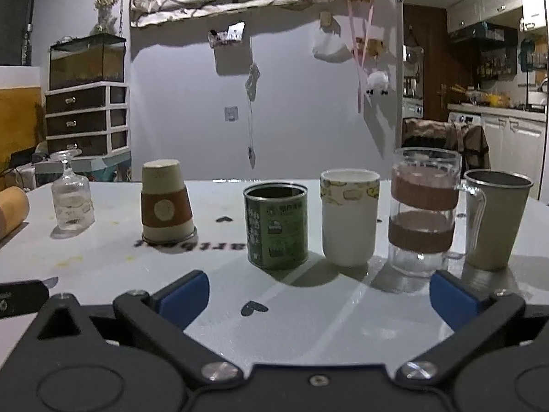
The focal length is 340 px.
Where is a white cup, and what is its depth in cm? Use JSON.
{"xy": [350, 222], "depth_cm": 34.9}
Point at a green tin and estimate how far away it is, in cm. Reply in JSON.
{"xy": [275, 228], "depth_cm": 35.3}
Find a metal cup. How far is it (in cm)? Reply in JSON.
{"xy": [495, 220], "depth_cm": 31.9}
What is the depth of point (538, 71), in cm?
214.3
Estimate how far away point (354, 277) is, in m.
0.349
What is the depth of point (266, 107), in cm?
128.1
